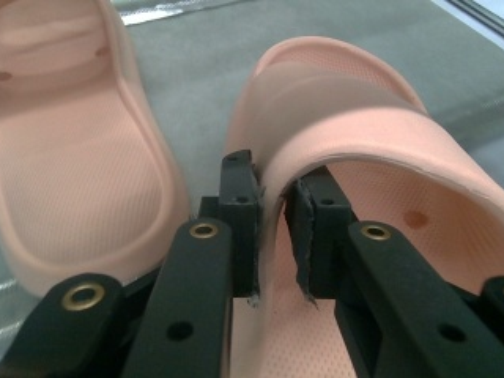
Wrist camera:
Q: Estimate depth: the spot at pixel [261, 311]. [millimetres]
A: 98 millimetres
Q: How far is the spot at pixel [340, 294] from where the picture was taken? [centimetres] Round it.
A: 8 centimetres
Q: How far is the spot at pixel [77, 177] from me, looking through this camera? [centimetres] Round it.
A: 16 centimetres
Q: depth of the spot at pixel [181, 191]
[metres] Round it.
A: 0.17 metres
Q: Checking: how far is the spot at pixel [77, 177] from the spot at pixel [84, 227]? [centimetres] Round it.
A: 3 centimetres
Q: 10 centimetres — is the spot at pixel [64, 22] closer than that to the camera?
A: no
